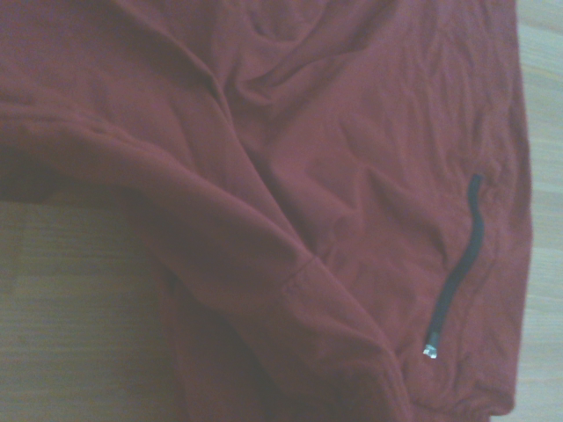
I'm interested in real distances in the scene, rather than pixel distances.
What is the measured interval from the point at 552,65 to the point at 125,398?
42.5 centimetres

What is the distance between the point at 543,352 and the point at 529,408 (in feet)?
0.13

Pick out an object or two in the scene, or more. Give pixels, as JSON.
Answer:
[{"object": "shorts", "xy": [334, 175]}]

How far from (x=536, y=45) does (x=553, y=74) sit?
29mm

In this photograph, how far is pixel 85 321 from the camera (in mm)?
255

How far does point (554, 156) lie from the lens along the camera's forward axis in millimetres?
421

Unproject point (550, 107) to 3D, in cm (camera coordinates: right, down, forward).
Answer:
(22.1, -8.9, 43.7)

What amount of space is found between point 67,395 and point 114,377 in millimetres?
21

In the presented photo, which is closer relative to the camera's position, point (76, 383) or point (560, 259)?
point (76, 383)

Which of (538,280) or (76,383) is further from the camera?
(538,280)

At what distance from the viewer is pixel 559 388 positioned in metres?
0.35

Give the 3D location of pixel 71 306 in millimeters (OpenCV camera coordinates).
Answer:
(-99, 43, 255)

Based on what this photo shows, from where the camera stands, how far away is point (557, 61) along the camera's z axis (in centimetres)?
46.1

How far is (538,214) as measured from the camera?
15.50 inches

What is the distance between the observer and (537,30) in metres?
0.46

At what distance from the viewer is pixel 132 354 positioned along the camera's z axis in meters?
0.26

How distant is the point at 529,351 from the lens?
1.153 feet
